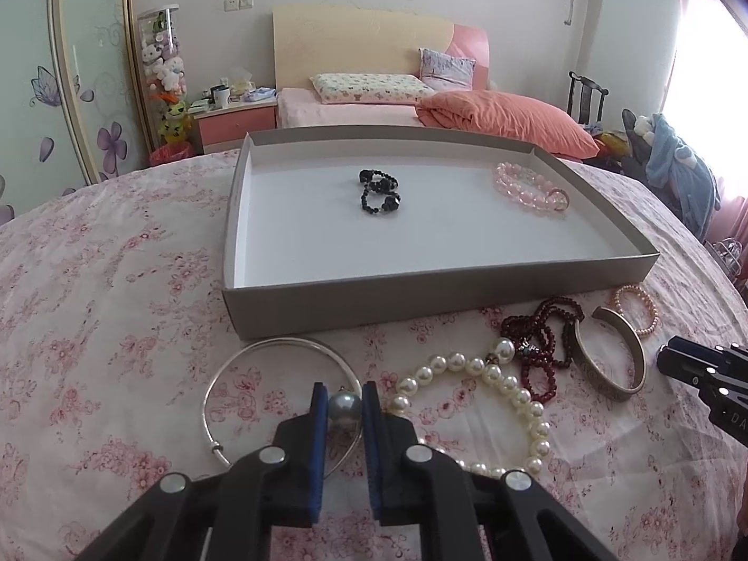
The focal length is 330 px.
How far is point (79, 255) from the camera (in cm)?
19.5
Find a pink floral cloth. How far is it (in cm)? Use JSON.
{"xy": [77, 342], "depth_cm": 14.4}
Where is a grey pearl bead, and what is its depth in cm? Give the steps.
Location: (344, 403)
Edges: (344, 389), (344, 428)
Apparent size = 428 - 389 = 39 px
Physical size ≈ 1.6 cm
Distance = focal length · physical size / apparent size = 330 · 1.6 / 39 = 13.5 cm
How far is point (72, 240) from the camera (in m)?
0.210
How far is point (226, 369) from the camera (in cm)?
14.1
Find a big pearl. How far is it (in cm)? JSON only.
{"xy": [456, 361], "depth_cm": 14.2}
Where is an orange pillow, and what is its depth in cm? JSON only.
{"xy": [494, 113], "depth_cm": 92.1}
